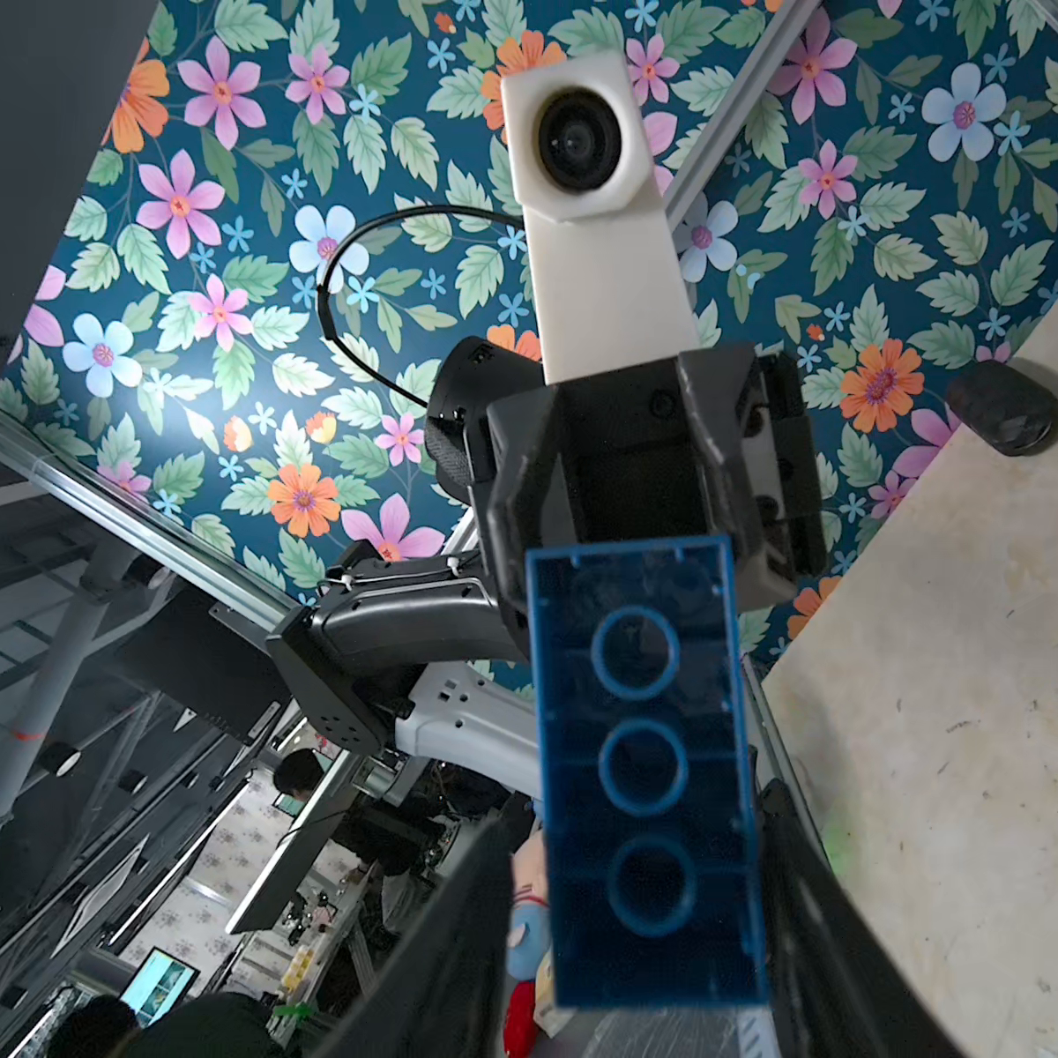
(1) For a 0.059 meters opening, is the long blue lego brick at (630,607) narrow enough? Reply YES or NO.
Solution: YES
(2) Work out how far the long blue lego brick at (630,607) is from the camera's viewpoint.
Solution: It's roughly 3.6 inches from the lens.
